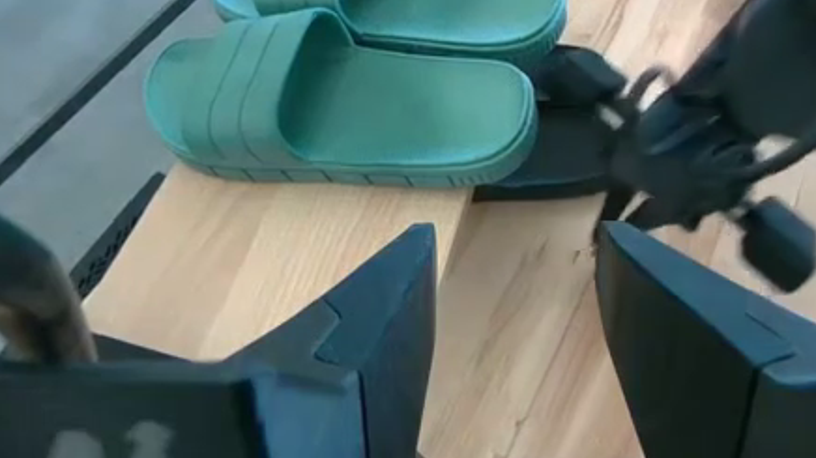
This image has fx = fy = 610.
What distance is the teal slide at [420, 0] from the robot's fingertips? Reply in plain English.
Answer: The teal slide at [420, 0] is located 33.9 cm from the end effector's fingertips.
